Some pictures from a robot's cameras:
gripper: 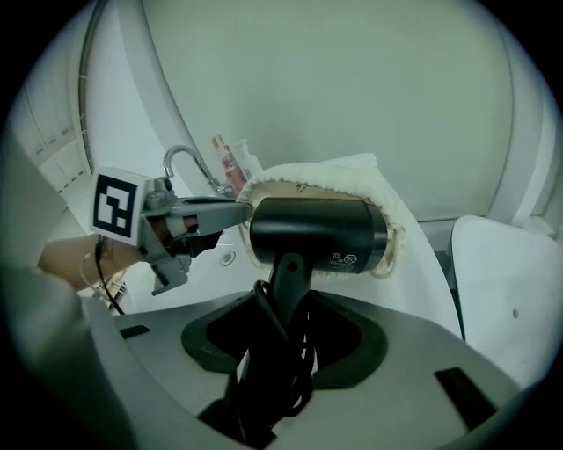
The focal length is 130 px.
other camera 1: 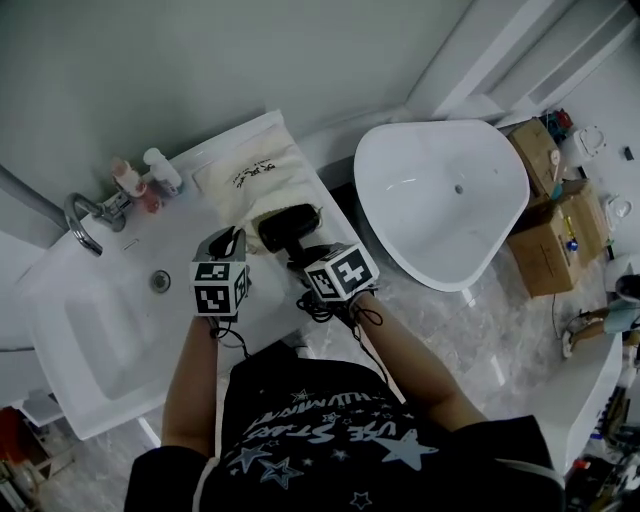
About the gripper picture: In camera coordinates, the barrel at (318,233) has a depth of 108 millimetres.
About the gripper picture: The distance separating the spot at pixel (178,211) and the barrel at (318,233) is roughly 140 millimetres.
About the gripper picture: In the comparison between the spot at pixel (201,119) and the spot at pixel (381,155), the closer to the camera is the spot at pixel (381,155).
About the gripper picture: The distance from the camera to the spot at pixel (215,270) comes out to 303 millimetres.
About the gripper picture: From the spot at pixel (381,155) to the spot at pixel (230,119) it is 617 millimetres.
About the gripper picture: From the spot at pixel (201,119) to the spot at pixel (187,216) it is 663 millimetres.
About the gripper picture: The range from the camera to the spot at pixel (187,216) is 124 millimetres.
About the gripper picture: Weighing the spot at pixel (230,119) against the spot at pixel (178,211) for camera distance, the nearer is the spot at pixel (178,211).
